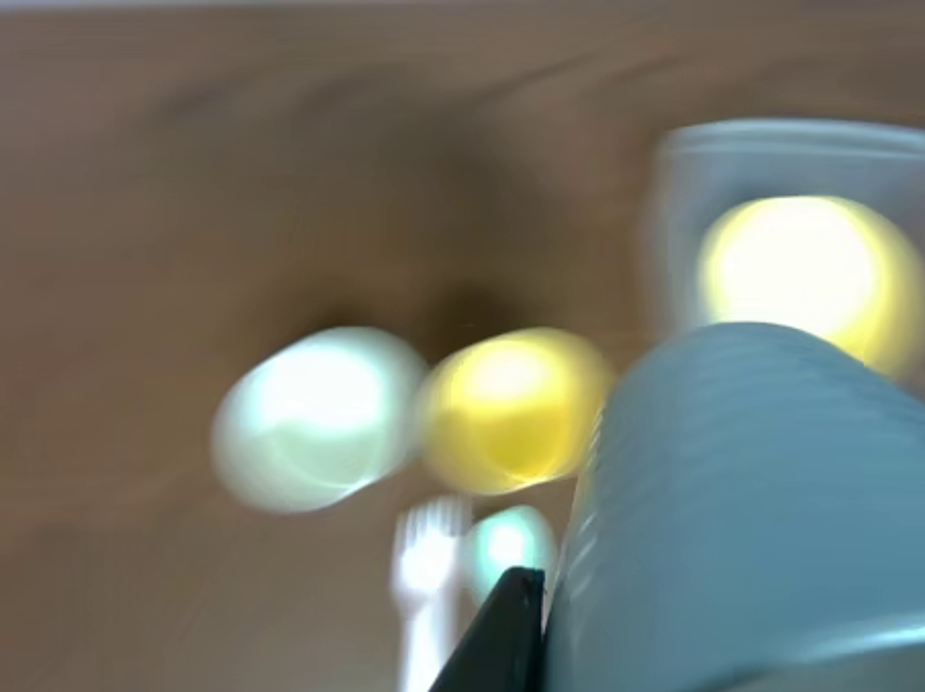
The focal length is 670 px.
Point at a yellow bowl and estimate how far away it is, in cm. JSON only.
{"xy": [517, 388], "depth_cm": 35.0}
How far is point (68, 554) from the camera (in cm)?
35.1
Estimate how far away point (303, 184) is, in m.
0.434
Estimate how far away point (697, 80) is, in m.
0.519
